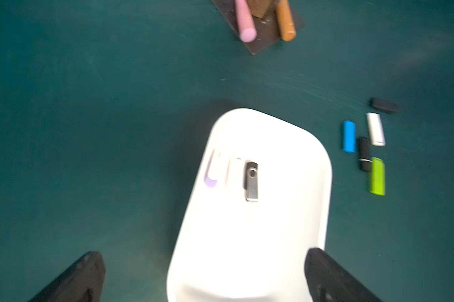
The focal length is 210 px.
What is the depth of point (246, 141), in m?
0.318
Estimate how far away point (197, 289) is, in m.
0.262
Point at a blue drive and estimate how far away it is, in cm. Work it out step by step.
Location: (348, 126)
Opposite edges: (349, 121), (349, 152)
Size in pixels = 152 − 121 = 31 px
Real size ≈ 5.0 cm
Distance from the camera = focal length × real size / size in pixels = 210 × 5.0 / 31 = 33.9 cm
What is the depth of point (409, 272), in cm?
31.4
